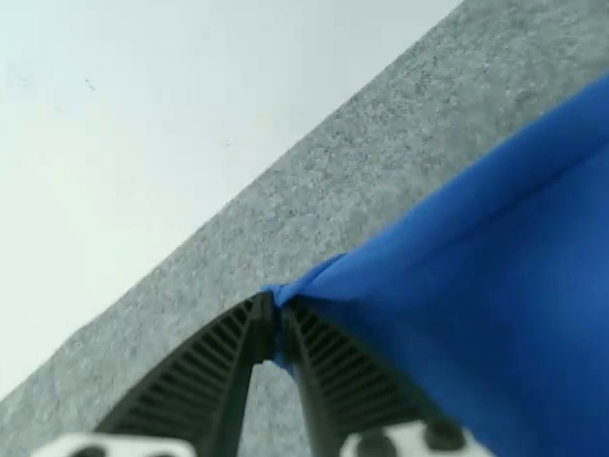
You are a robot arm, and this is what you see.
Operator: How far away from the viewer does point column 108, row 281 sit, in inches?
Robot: The depth is 13.3 in.
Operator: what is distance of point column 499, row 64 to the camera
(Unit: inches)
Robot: 11.0 in or so.
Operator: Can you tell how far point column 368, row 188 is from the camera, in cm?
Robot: Around 28.3 cm.
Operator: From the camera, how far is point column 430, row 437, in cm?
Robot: It's 7.5 cm away.
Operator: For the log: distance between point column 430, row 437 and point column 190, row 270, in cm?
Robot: Roughly 27.2 cm.
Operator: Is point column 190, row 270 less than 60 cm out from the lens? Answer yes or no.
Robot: yes
